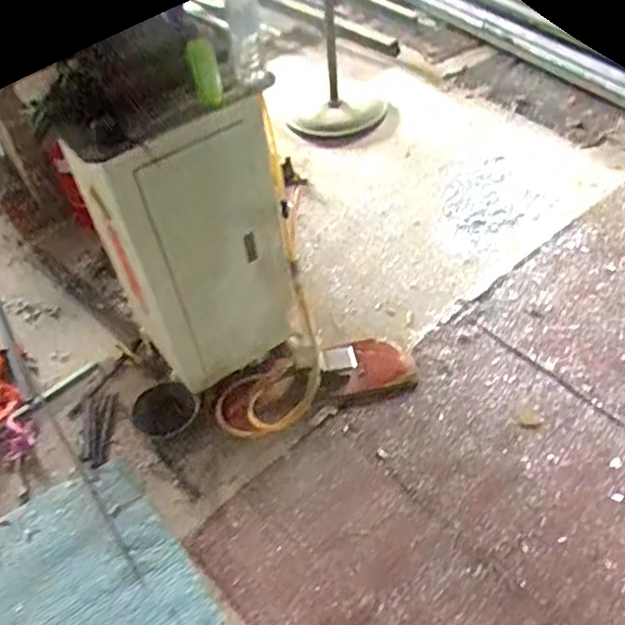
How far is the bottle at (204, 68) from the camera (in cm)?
118.4
